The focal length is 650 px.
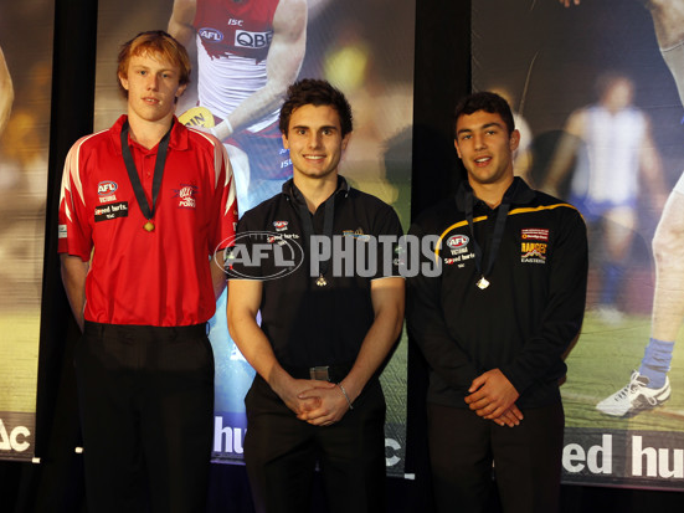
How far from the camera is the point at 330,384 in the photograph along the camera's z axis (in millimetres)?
2168

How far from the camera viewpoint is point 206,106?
329cm

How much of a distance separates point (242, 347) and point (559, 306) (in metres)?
1.13

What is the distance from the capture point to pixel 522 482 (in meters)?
2.26

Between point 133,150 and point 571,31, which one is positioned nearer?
point 133,150

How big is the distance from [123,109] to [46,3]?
0.75 metres

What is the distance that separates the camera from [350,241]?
92.2 inches

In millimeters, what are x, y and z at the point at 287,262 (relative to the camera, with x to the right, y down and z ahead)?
(-194, 22, 2317)

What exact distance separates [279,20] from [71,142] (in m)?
1.25

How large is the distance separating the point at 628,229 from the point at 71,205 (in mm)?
2400

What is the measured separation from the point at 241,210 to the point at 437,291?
1167 mm

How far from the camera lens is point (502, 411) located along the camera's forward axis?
225 centimetres

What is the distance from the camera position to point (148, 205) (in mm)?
2431

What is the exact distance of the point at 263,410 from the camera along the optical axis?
2.21 meters

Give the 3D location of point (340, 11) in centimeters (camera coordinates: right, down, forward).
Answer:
(-1, -119, 318)

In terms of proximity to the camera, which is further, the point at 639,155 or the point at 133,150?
the point at 639,155

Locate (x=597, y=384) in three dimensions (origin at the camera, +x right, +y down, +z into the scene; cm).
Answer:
(115, 57, 295)

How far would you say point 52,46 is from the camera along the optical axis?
3.37 meters

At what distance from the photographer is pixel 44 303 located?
3357mm

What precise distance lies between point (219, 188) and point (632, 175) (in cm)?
185
